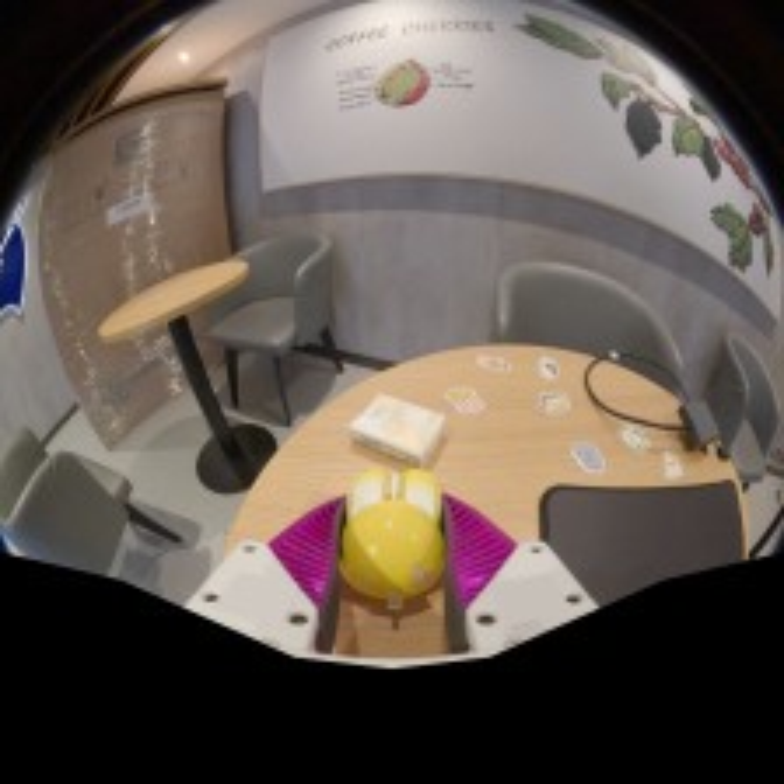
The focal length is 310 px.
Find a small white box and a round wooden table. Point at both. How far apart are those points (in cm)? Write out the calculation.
Small white box: pixel (397, 425), depth: about 24.1 cm
Round wooden table: pixel (526, 439), depth: about 24.9 cm
Difference in the image plane: about 11.5 cm
Depth difference = 24.9 - 24.1 = 0.8 cm
Straight-line distance = sqrt(difference in the image plane^2 + depth difference^2) = sqrt(11.5^2 + 0.8^2) = 11.5 cm
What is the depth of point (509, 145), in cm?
76.9
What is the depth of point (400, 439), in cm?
22.9
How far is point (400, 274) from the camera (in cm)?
132.6
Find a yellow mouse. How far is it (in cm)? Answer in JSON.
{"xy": [390, 547], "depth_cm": 11.6}
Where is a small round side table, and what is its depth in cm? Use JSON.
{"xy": [176, 295], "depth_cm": 64.7}
